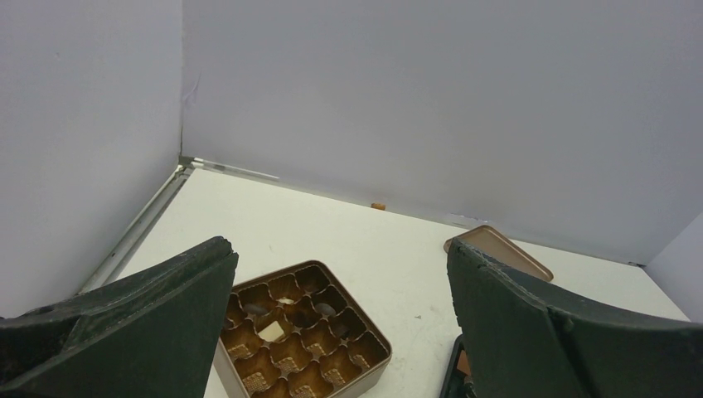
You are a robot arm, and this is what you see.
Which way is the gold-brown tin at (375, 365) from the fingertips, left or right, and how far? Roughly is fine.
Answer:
3 cm to the right
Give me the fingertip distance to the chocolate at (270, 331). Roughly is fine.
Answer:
about 35 cm
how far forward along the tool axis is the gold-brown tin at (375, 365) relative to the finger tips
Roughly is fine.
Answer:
about 4 cm
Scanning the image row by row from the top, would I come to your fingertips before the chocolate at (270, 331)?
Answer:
yes
